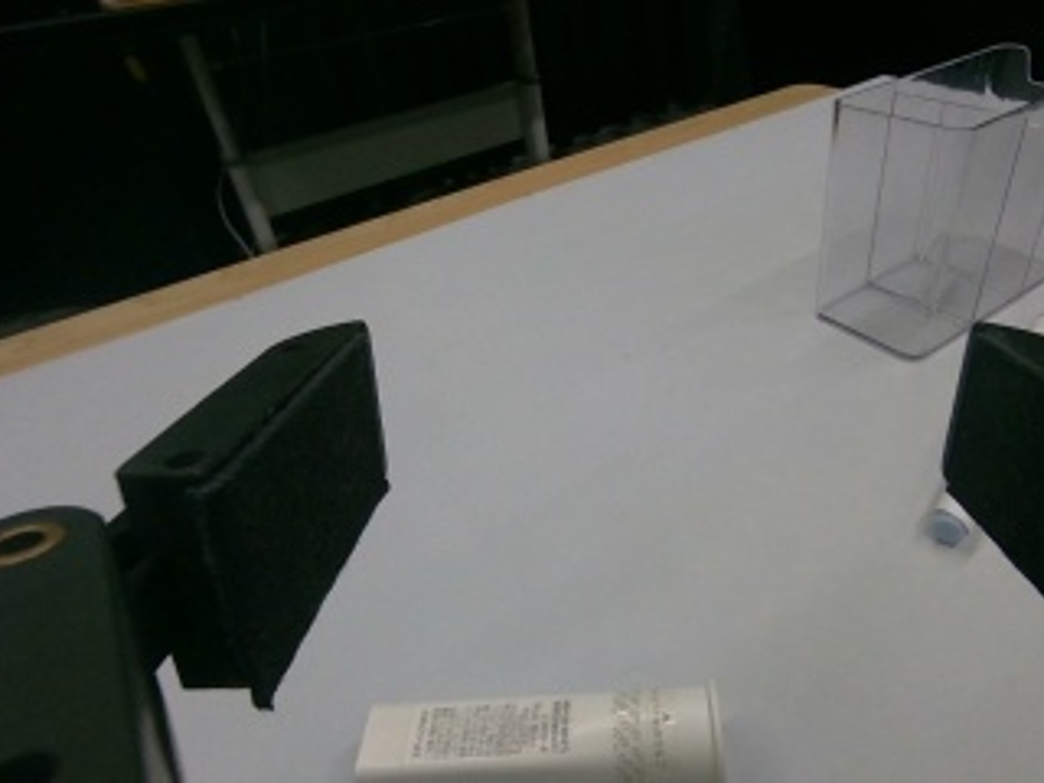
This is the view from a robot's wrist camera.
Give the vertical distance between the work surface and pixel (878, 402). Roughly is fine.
about 0 inches
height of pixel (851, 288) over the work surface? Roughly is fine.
about 1 inch
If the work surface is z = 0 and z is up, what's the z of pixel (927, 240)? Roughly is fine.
about 2 inches
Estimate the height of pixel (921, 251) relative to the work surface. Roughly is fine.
about 2 inches
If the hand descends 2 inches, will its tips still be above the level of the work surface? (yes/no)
yes
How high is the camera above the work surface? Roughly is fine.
about 7 inches
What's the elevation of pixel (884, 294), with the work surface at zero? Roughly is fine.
about 1 inch
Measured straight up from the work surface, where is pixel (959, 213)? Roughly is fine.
about 3 inches
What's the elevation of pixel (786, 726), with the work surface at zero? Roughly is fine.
about 0 inches
